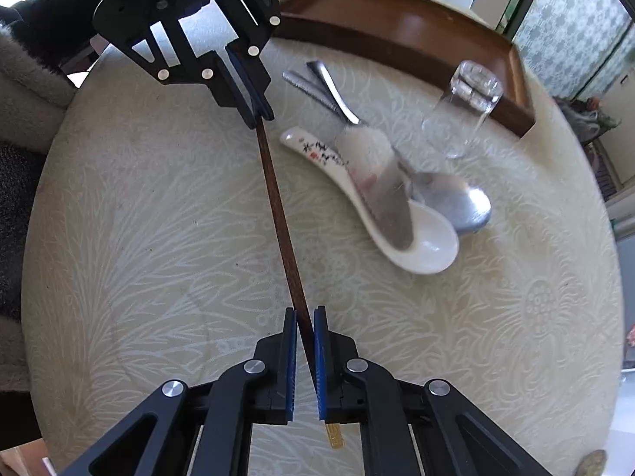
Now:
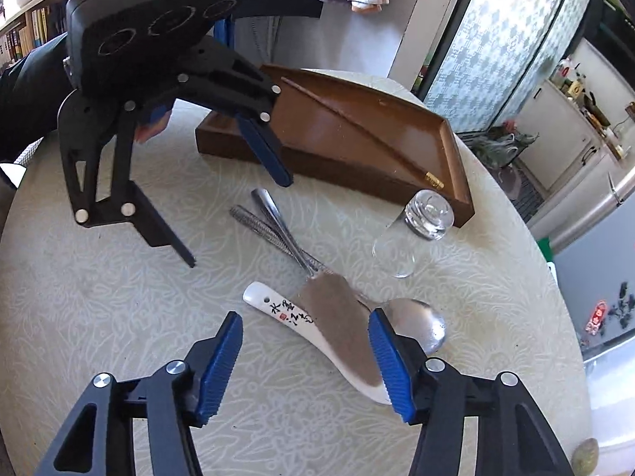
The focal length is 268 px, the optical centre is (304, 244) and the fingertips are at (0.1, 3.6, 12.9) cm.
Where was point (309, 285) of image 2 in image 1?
[346, 133]
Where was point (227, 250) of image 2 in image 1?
[274, 102]
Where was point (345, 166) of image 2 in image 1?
[402, 49]
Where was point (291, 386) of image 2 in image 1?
[308, 230]
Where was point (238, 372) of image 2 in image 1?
[257, 207]
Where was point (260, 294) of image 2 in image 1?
[295, 136]
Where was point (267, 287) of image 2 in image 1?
[304, 130]
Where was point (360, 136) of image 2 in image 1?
[422, 36]
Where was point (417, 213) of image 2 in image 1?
[463, 80]
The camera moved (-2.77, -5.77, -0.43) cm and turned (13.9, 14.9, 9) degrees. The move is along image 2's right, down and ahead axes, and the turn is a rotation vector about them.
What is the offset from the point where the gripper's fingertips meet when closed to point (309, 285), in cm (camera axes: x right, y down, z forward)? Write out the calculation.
Same point in image 1: (346, 133)
Lens distortion: too large to triangulate
Estimated depth ≈ 17.4 cm
Right of the camera = (x − centre x) × depth / focal length = (309 − 304) × 17.4 / 268 = 0.3 cm
Down from the camera = (y − centre y) × depth / focal length = (285 − 244) × 17.4 / 268 = 2.7 cm
Offset = (right, down, depth) − fingertips = (0.3, 2.7, 17.4) − (0.1, 3.6, 12.9) = (0.2, -0.9, 4.5) cm
Is that point where the fingertips would close? no
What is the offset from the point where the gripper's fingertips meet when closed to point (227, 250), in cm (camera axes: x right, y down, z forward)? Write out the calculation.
Same point in image 1: (274, 102)
Lens distortion: too large to triangulate
Estimated depth ≈ 19.0 cm
Right of the camera = (x − centre x) × depth / focal length = (227 − 304) × 19.0 / 268 = -5.5 cm
Down from the camera = (y − centre y) × depth / focal length = (250 − 244) × 19.0 / 268 = 0.4 cm
Offset = (right, down, depth) − fingertips = (-5.5, 0.4, 19.0) − (0.1, 3.6, 12.9) = (-5.6, -3.2, 6.1) cm
Is that point where the fingertips would close? no
